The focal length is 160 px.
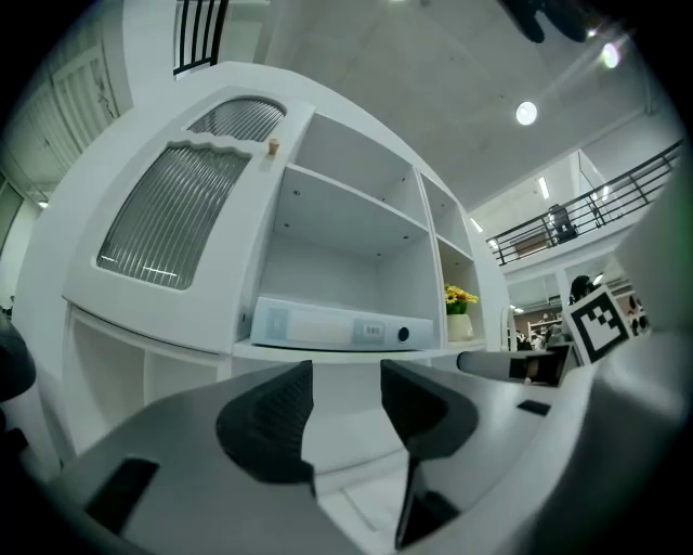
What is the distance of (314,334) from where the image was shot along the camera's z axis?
213 mm

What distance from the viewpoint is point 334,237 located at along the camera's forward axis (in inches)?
19.67

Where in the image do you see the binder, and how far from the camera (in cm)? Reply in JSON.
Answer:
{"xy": [335, 325], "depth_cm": 22.8}

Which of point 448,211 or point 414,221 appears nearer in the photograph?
point 414,221

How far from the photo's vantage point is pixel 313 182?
30.6 centimetres

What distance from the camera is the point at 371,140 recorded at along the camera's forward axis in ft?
1.53

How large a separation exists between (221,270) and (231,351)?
0.10 m

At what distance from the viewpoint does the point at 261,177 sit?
225 millimetres

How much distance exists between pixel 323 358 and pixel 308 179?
330 millimetres

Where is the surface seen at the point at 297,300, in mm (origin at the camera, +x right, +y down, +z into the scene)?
(-141, 62, 462)

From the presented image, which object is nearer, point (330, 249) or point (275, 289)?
point (275, 289)

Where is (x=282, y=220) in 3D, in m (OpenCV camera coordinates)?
(-0.178, -0.166, 0.427)

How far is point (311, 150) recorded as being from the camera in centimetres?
50.9

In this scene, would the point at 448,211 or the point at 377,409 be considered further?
the point at 448,211

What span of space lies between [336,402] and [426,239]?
558mm

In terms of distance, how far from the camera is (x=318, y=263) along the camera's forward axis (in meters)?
0.52

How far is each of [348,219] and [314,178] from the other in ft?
0.47

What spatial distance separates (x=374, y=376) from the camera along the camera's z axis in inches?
20.05
